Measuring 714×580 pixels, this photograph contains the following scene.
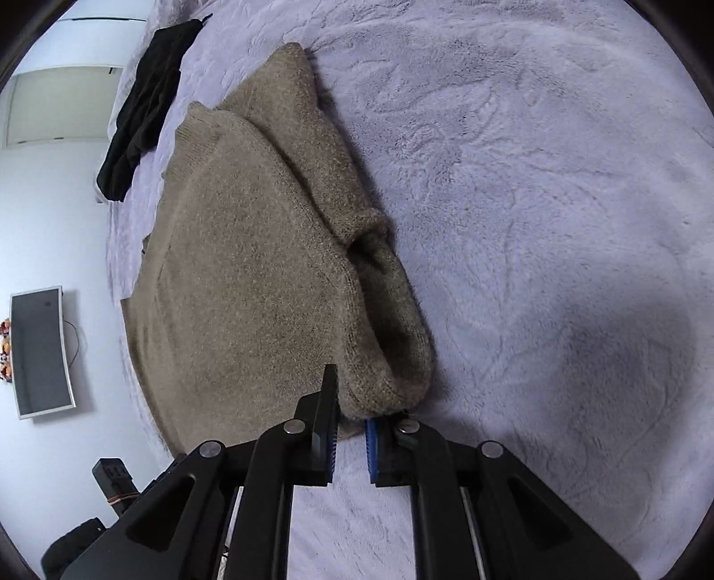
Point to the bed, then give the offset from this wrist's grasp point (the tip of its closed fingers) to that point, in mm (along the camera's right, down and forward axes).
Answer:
(535, 222), offset (56, -61, -61)

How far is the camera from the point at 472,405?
0.09m

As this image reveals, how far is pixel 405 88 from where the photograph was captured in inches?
3.45

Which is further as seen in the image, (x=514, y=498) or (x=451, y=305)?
(x=451, y=305)

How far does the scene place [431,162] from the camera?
86 mm

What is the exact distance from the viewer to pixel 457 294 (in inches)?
3.32

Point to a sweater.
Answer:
(143,106)

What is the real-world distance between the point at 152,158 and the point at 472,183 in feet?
1.60

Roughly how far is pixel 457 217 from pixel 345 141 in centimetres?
6.5

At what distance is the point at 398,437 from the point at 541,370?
50 mm

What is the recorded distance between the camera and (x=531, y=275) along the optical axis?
7.0 cm

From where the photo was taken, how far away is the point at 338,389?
9.8 centimetres

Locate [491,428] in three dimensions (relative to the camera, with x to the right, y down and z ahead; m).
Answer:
(0.049, 0.044, 0.080)

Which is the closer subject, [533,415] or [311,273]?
[533,415]

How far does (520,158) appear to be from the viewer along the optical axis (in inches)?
2.67

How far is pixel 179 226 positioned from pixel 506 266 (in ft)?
0.82

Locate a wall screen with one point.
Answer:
(43,352)

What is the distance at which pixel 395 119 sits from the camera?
0.09 m

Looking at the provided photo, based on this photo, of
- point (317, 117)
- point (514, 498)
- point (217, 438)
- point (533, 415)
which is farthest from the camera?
point (217, 438)

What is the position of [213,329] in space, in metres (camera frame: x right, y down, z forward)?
(-0.099, 0.020, 0.180)
